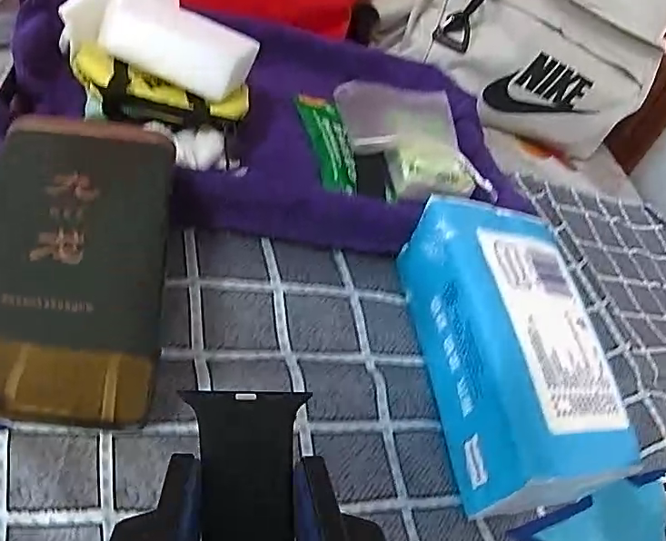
In this picture, how far from the camera is the surface at (459, 75)? (Unit: cm) Reply in plain English.
Depth: 48.1 cm.
At what distance from the camera does the surface at (293, 198) appear? (Unit: cm) Reply in plain English.
Maybe 28.9 cm.
Depth of the surface at (440, 358) from the viewer? (Unit: cm) Reply in plain English.
Estimated at 27.8 cm.
Which one is farther, camera-wise: the surface at (215, 49) or the surface at (664, 272)? Reply in plain English.
The surface at (664, 272) is farther.
How far is the surface at (459, 75) to the surface at (293, 198)? (Unit: cm) Reply in plain English.
approx 27.5 cm
